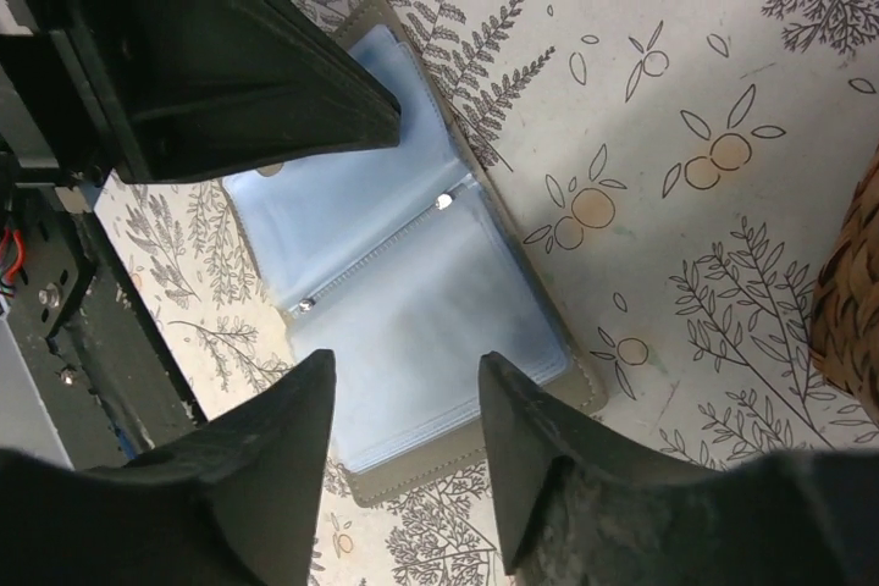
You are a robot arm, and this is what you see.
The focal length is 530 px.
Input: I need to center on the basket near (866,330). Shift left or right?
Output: Right, no doubt.
